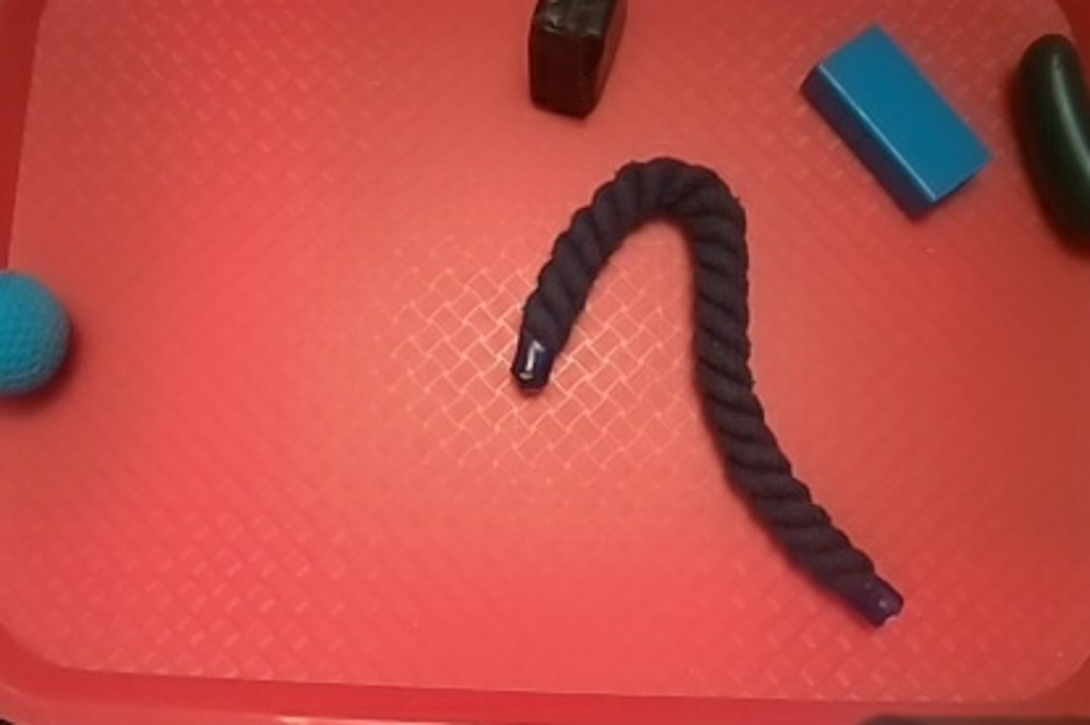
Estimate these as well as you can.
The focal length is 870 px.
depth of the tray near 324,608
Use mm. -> 286 mm
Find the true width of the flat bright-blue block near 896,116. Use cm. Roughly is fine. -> 3 cm
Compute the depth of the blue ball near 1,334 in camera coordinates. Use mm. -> 269 mm
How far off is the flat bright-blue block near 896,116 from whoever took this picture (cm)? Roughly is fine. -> 28 cm
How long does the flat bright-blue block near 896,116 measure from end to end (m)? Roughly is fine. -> 0.06 m
